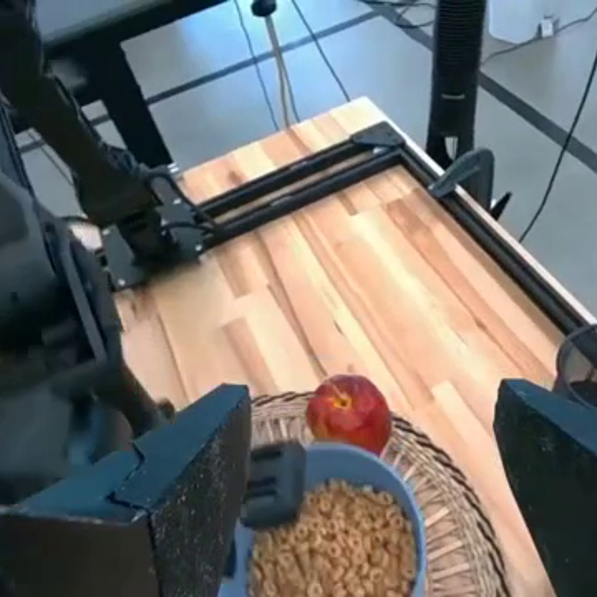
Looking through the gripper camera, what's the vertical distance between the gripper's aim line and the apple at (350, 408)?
About 19.3 cm down.
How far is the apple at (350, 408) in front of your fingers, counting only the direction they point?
That'd be 30.4 cm.
